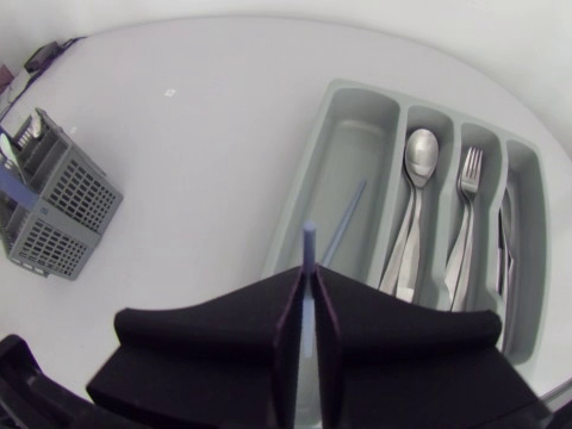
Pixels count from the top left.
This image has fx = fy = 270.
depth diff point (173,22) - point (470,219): 27 cm.
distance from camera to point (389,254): 25 cm.
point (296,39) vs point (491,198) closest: Point (491,198).
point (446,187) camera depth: 25 cm.
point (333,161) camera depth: 30 cm.
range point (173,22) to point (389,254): 71 cm.
